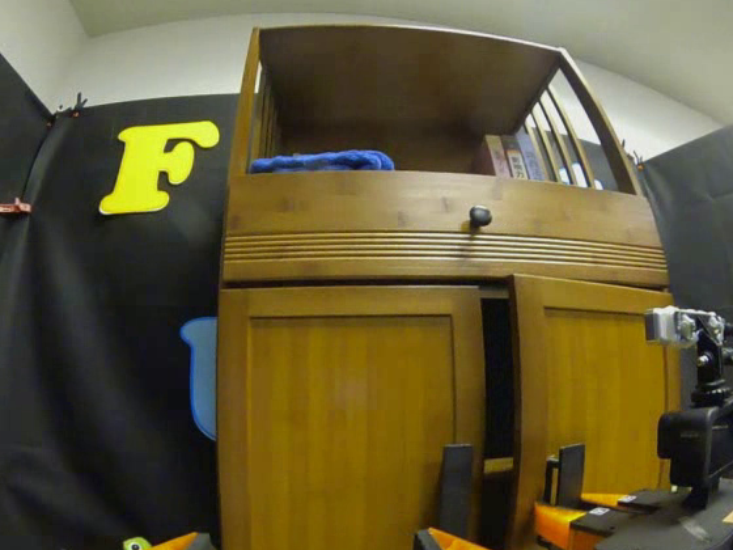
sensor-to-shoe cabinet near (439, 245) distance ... 49.3 centimetres
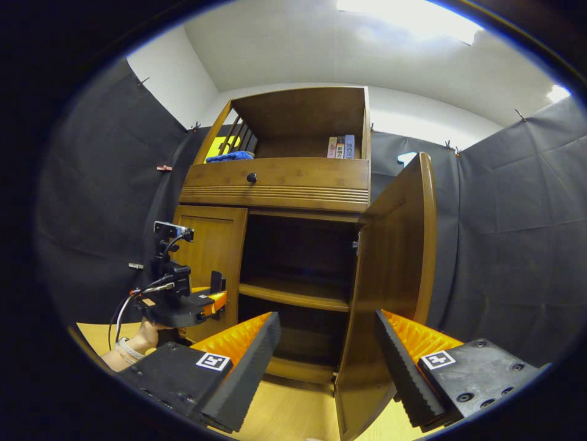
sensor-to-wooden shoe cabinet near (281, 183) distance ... 47.8 centimetres
